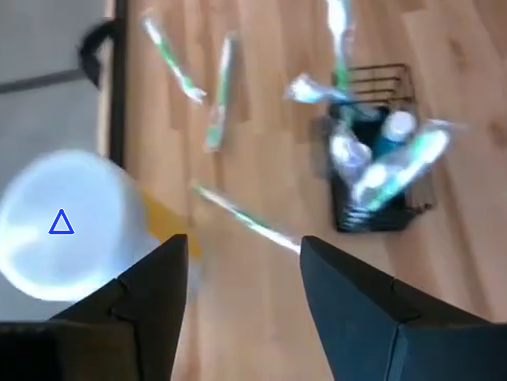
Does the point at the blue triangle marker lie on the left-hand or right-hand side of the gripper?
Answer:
Easy: left.
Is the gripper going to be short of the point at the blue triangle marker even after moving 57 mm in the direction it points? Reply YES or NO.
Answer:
YES.
